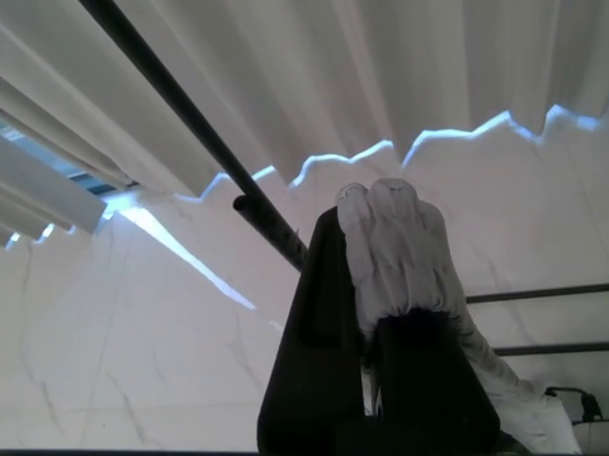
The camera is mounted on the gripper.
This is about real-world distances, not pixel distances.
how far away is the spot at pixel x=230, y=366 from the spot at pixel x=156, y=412 ~0.28 m
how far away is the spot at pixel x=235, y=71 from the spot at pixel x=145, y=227 ~0.81 m
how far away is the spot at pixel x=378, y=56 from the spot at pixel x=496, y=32 ~0.30 m
